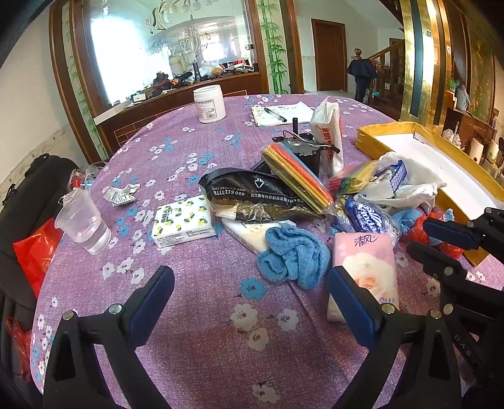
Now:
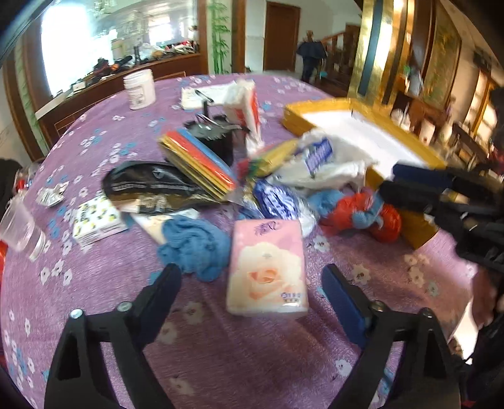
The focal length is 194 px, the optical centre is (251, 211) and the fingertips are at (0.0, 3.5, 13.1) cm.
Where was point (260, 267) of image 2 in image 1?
[361, 275]
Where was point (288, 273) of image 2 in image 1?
[384, 281]
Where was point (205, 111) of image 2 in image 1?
[294, 128]
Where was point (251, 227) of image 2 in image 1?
[351, 239]
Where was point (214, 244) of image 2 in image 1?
[319, 253]
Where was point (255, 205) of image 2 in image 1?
[347, 220]
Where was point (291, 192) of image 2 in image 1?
[377, 210]
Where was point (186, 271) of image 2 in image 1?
[290, 277]
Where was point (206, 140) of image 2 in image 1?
[299, 156]
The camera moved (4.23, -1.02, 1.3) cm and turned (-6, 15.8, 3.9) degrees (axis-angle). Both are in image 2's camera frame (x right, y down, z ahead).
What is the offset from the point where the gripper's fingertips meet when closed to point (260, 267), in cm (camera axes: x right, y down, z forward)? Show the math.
Match in image 1: (361, 275)
Lens distortion: too large to triangulate
Estimated depth ≈ 13.4 cm
Right of the camera = (x − centre x) × depth / focal length = (260 − 251) × 13.4 / 194 = 0.6 cm
Down from the camera = (y − centre y) × depth / focal length = (267 − 211) × 13.4 / 194 = 3.9 cm
From the fingertips = (right, down, depth) − fingertips = (0.6, 3.9, 13.4) − (0.0, 3.5, 13.1) = (0.6, 0.4, 0.3) cm
Would closing now pinch that exact spot? yes
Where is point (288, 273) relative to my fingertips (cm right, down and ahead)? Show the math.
Match in image 1: (384, 281)
Lens distortion: too large to triangulate
Estimated depth ≈ 12.9 cm
Right of the camera ≈ 2.6 cm
Down from the camera ≈ 4.3 cm
From the fingertips = (right, down, depth) − fingertips = (2.6, 4.3, 12.9) − (0.0, 3.5, 13.1) = (2.6, 0.8, -0.2) cm
Would closing now pinch that exact spot? maybe
